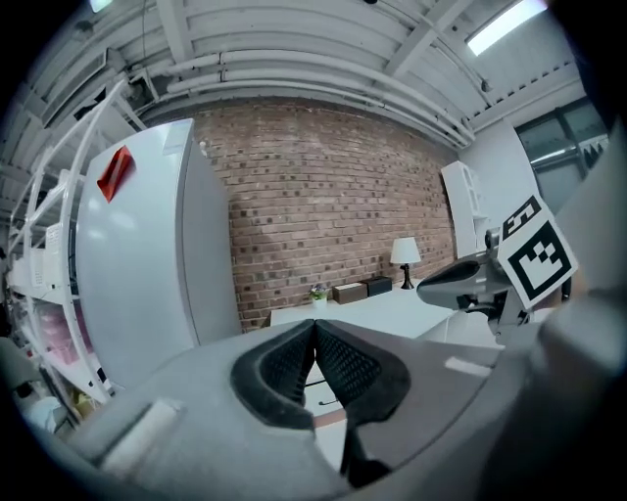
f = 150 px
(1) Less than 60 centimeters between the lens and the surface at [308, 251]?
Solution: No
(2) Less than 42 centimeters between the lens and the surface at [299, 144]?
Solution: No
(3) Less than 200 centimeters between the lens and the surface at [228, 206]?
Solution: Yes
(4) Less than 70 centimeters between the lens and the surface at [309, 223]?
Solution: No
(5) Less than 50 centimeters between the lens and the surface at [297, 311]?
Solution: No
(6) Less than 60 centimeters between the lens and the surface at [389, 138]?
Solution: No
